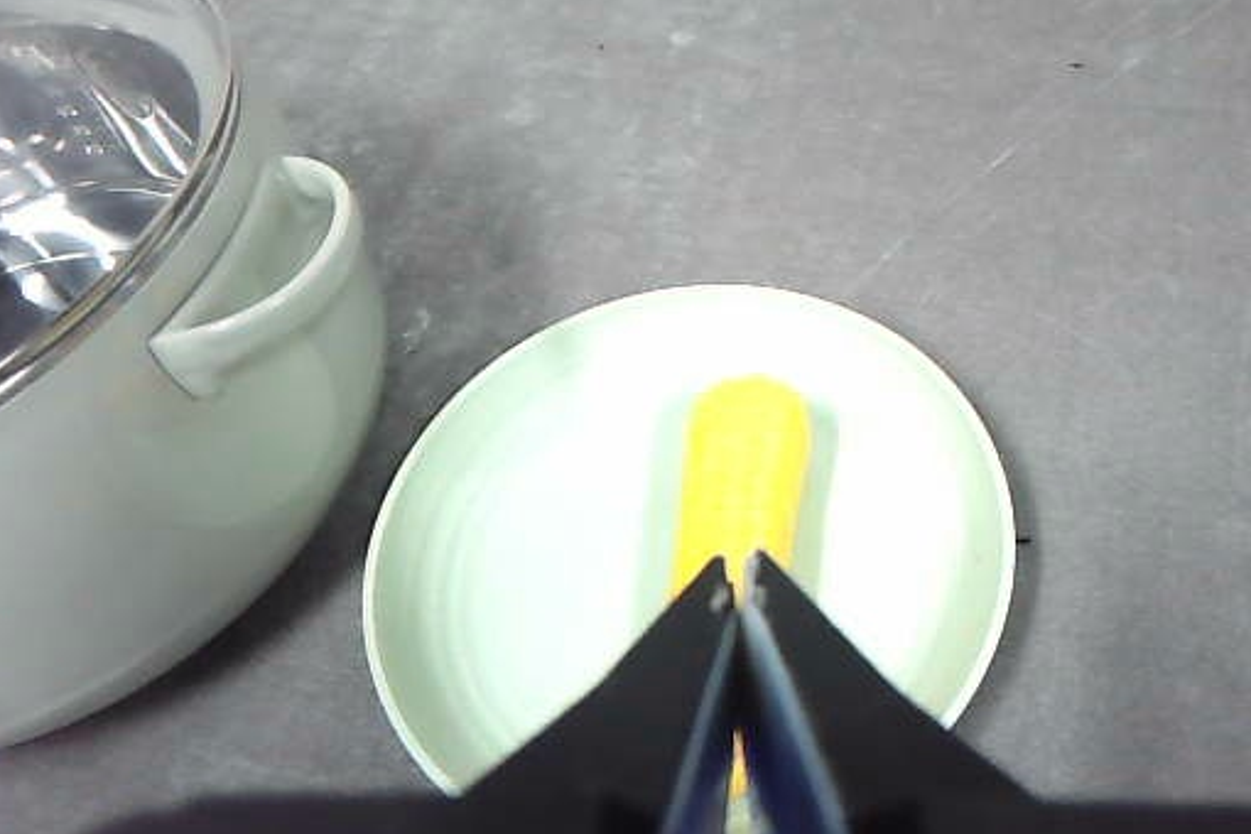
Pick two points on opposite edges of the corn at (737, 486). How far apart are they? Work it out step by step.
True size ≈ 3.7 cm
Opposite edges: (683, 480), (801, 493)
Size in the image = √((801 - 683)² + (493 - 480)²) = 119 px
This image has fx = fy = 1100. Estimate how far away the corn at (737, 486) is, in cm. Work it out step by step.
Depth = focal length × true size / size in the image = 1100 × 3.7 / 119 = 34.2 cm
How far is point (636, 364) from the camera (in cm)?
40.4
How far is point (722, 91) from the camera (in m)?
0.516
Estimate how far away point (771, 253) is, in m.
0.448
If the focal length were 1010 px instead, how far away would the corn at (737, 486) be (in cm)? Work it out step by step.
Depth = focal length × true size / size in the image = 1010 × 3.7 / 119 = 31.4 cm
